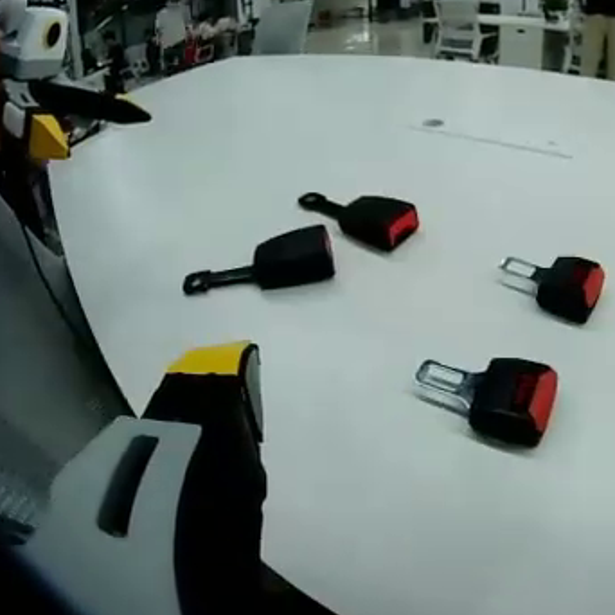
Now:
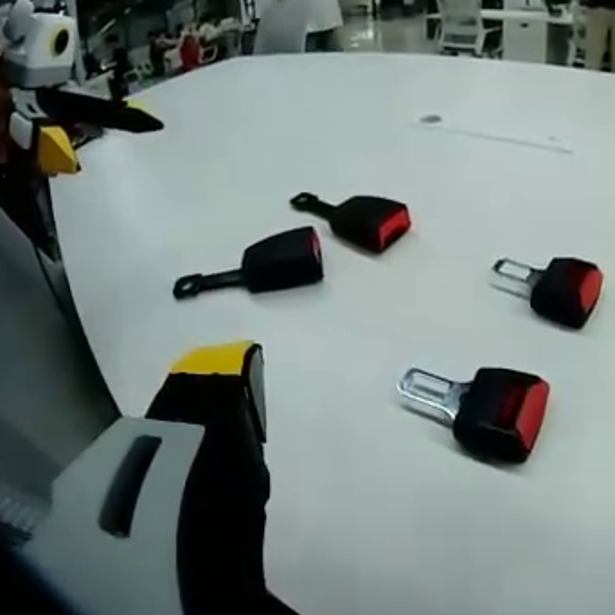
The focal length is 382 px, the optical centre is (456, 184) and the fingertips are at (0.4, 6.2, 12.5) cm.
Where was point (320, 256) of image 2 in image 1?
[332, 253]
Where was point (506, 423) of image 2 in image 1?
[519, 408]
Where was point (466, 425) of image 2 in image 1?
[481, 412]
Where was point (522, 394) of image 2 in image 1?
[534, 382]
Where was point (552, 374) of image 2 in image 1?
[560, 365]
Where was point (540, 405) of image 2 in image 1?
[550, 393]
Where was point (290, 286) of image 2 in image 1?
[301, 283]
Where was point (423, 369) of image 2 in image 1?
[438, 361]
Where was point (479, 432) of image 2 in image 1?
[493, 417]
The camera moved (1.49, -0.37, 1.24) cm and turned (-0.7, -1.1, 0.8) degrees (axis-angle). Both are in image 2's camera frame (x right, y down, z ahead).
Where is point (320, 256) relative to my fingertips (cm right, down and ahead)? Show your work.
Match in image 1: (332, 253)
Lens distortion: too large to triangulate
Depth by eye ≈ 34.1 cm
Right of the camera ≈ -12.9 cm
Down from the camera ≈ 6.8 cm
Offset = (right, down, depth) - fingertips = (-12.9, 6.8, 34.1) - (0.4, 6.2, 12.5) = (-13.3, 0.6, 21.6) cm
Between the fingers? no
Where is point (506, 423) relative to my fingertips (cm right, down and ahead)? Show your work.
Match in image 1: (519, 408)
Lens distortion: too large to triangulate
Depth by eye ≈ 17.5 cm
Right of the camera ≈ 2.7 cm
Down from the camera ≈ 12.9 cm
Offset = (right, down, depth) - fingertips = (2.7, 12.9, 17.5) - (0.4, 6.2, 12.5) = (2.3, 6.7, 5.0) cm
Between the fingers? no
